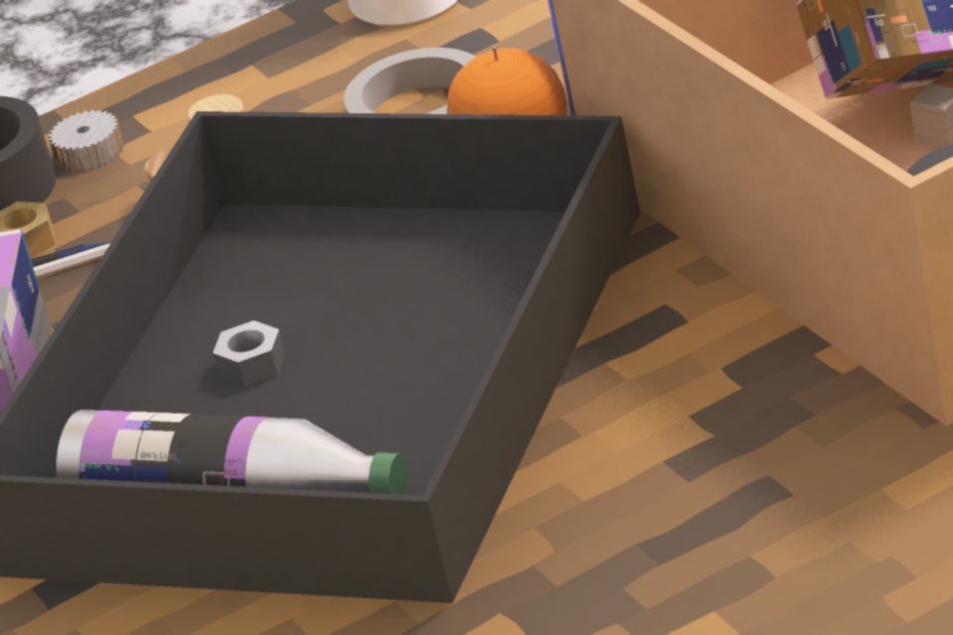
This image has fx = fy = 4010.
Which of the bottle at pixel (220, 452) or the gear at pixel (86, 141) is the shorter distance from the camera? bottle
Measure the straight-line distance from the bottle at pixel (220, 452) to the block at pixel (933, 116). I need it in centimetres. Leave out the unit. 54
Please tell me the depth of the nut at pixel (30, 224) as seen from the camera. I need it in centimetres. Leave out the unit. 271
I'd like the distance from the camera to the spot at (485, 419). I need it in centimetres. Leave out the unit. 236
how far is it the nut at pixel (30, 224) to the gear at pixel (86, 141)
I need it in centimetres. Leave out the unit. 10
